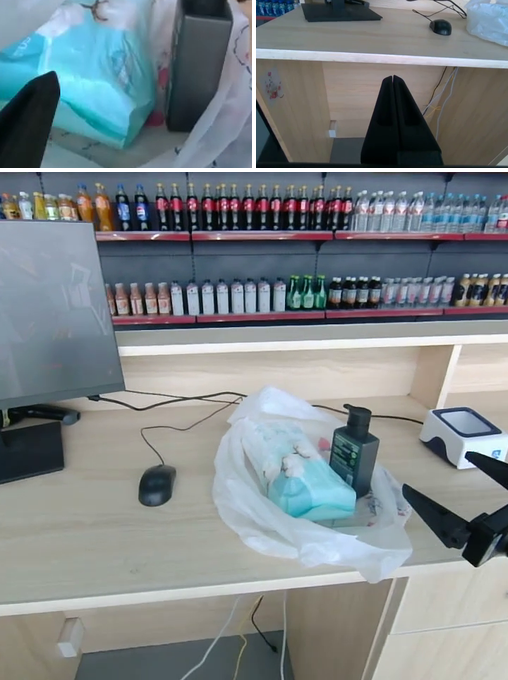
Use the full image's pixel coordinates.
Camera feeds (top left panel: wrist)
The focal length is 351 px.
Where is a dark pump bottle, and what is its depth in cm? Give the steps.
Position in the image: (200, 36)
Edges: (174, 34), (228, 41)
Size in the image = √((228 − 174)² + (41 − 34)²) = 54 px
Actual size ≈ 3.6 cm
Distance from the camera = focal length × actual size / size in the image = 351 × 3.6 / 54 = 23.4 cm
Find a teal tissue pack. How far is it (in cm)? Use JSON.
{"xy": [81, 73], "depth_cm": 22.4}
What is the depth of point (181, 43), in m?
0.23
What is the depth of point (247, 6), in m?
0.53
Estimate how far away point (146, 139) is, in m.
0.26
